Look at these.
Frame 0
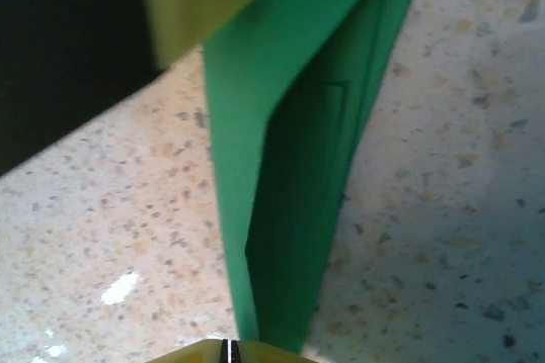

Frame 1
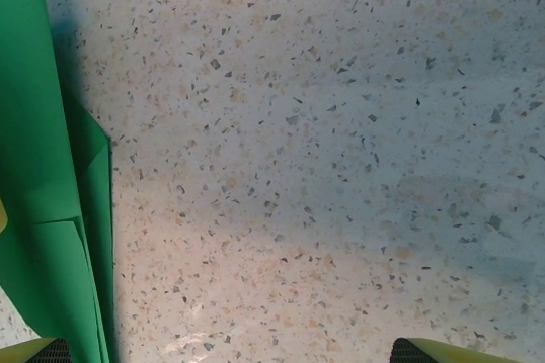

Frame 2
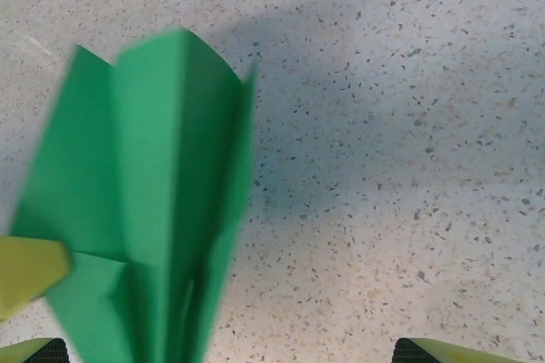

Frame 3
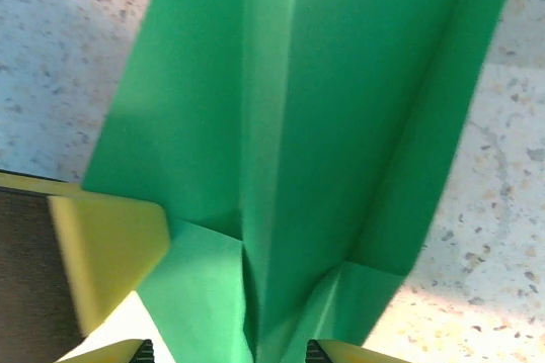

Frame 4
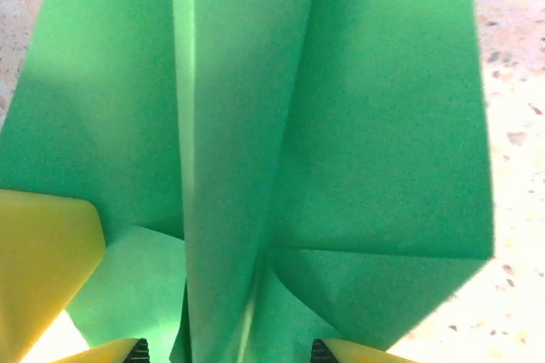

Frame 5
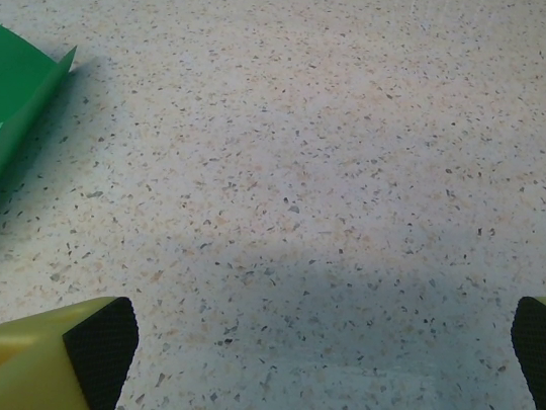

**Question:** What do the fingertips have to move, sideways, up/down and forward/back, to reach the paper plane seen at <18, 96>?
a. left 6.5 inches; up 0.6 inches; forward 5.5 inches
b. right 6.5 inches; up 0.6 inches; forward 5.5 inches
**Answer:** a

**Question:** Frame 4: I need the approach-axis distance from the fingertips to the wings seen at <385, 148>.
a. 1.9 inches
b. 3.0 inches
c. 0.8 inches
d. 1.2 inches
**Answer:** c

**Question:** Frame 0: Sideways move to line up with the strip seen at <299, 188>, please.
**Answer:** right 0.6 inches

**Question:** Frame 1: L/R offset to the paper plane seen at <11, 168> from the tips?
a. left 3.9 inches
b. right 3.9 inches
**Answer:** a

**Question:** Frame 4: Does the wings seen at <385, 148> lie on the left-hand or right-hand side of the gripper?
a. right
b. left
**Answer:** a

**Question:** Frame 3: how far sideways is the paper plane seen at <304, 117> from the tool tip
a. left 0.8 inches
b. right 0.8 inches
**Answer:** b

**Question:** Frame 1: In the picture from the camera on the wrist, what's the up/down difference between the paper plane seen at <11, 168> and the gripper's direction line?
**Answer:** up 0.4 inches

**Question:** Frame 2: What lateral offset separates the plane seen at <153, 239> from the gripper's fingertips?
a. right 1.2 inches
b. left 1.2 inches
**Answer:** b

